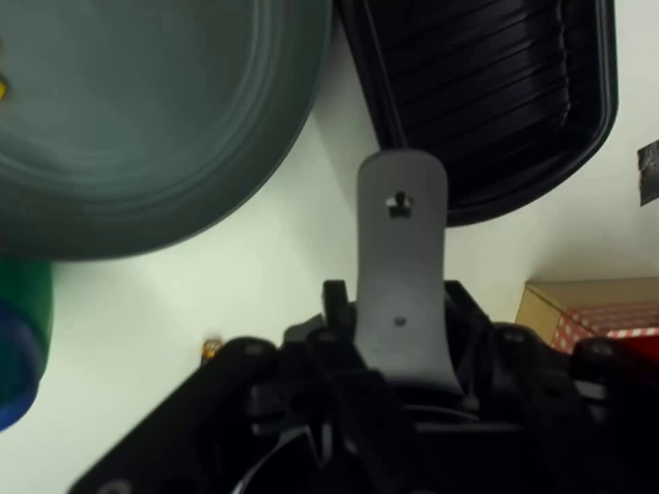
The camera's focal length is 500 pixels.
(1) Looking from the camera, how much further away is pixel (x=62, y=384) than pixel (x=3, y=250)? Answer in m. Leave out the unit.
Solution: 0.089
(2) how far pixel (x=63, y=251) from pixel (x=141, y=411)
Answer in m. Leave out the unit.
Solution: 0.159
(3) Under 0.4 meters from the camera, pixel (x=130, y=208)?
Solution: Yes.
(4) Has pixel (x=579, y=80) got more than 0.1 meters of space between it and the camera?
Solution: Yes.
(5) Estimate depth: pixel (x=591, y=182). Answer in m. Leave out the unit.
Solution: 0.386
